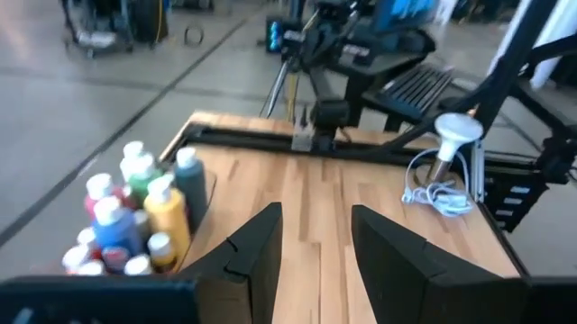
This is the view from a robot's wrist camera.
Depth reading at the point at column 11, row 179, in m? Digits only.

1.76

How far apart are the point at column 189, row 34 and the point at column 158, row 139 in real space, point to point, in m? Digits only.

3.03

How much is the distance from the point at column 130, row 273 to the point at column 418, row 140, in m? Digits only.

0.80

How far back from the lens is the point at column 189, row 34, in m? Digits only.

4.57

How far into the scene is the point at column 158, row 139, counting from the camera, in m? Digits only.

2.24

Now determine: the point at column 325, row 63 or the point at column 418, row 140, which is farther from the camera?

point at column 418, row 140

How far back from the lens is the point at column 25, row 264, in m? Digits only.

1.34

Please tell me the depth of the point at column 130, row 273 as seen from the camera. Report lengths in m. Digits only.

0.36

